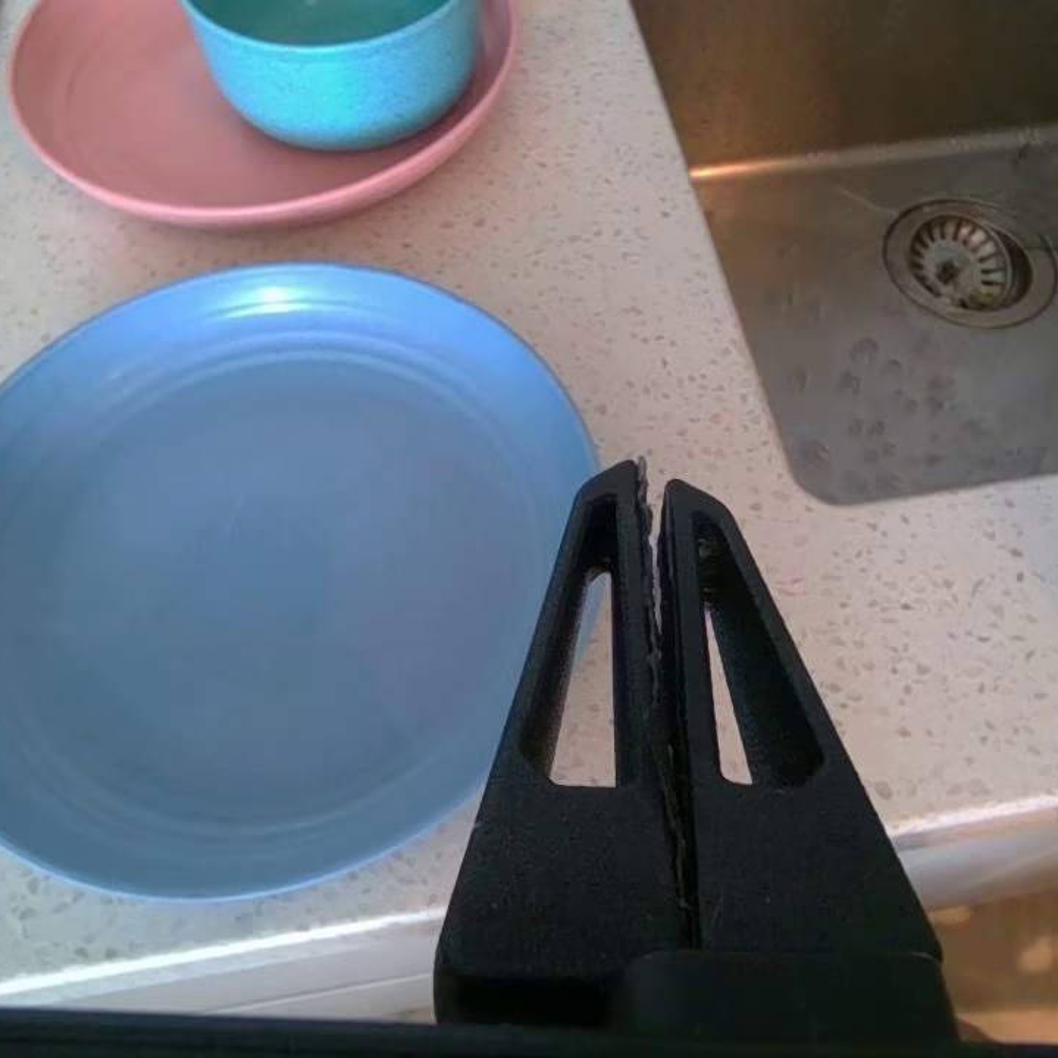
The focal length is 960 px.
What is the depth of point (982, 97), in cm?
66.9
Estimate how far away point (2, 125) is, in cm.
39.8
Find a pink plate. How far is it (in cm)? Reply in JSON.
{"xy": [131, 122], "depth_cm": 39.2}
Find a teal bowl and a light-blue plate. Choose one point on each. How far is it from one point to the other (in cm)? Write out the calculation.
Teal bowl: at (341, 71), depth ~ 33.9 cm
Light-blue plate: at (229, 545), depth ~ 30.1 cm
Difference in the image plane ~ 17.1 cm
Depth difference = 33.9 - 30.1 = 3.8 cm
Distance = sqrt(difference in the image plane**2 + depth difference**2) = sqrt(17.1**2 + 3.8**2) = 17.5 cm
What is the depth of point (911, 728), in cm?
27.6
